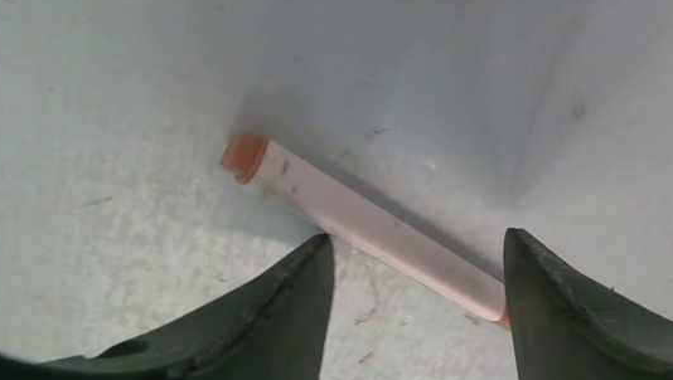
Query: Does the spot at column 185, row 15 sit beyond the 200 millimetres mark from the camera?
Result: No.
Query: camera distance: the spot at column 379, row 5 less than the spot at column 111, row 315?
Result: Yes.
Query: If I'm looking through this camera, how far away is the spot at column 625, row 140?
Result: 143 millimetres.
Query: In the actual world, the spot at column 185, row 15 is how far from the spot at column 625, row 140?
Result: 118 millimetres.
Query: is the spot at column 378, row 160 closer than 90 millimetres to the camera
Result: No.
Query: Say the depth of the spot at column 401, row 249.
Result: 154 millimetres.
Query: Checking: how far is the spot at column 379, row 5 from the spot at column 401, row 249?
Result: 68 millimetres.
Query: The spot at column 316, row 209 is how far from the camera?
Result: 146 millimetres.
